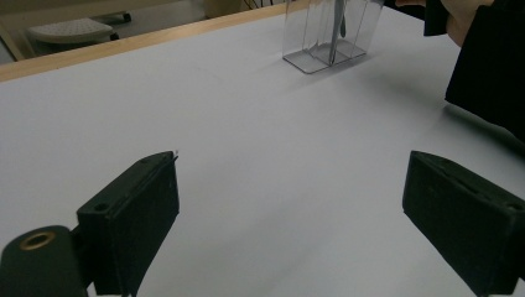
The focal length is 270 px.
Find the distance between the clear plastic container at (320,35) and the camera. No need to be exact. 33 cm
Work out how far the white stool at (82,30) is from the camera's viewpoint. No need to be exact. 157 cm
